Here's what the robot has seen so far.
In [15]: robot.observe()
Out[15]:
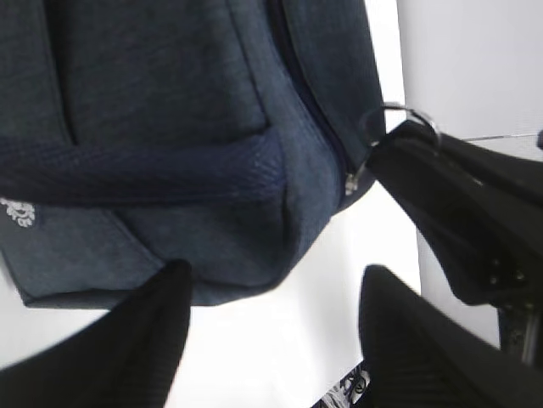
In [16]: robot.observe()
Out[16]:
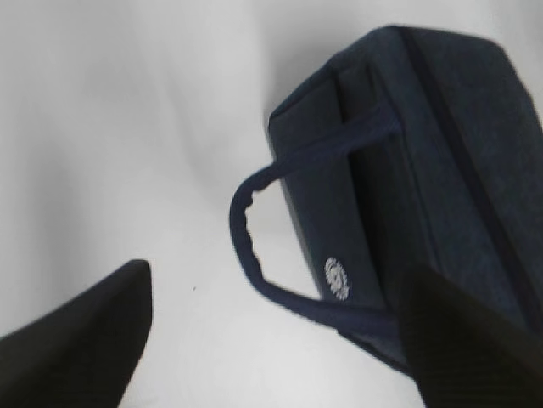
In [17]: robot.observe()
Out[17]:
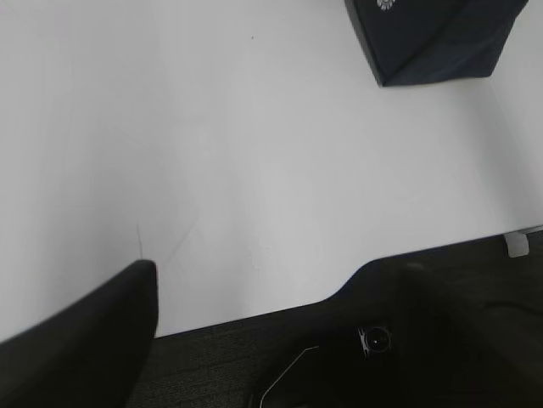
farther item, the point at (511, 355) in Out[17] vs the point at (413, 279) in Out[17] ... The point at (413, 279) in Out[17].
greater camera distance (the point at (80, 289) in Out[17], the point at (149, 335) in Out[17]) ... The point at (80, 289) in Out[17].
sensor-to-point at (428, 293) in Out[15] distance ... 649 millimeters.
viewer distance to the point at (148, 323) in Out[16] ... 115 millimeters.
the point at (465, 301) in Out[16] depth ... 96 millimeters.
